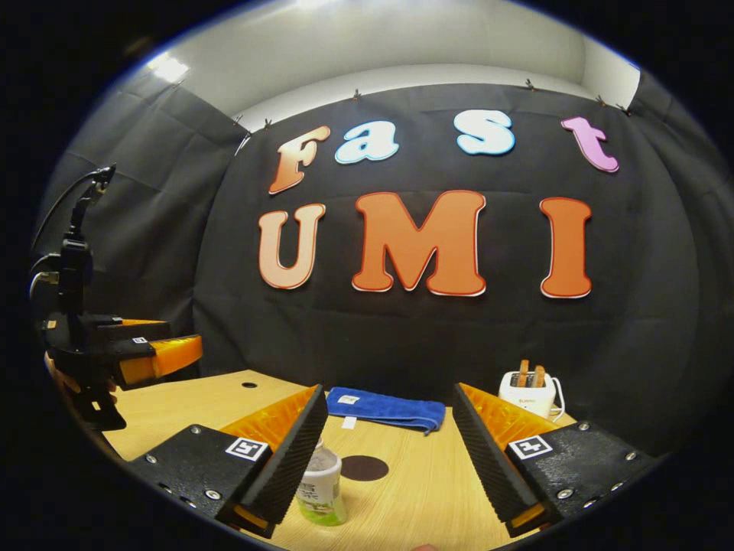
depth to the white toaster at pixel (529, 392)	31 cm
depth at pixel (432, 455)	32 cm
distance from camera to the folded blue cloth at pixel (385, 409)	49 cm
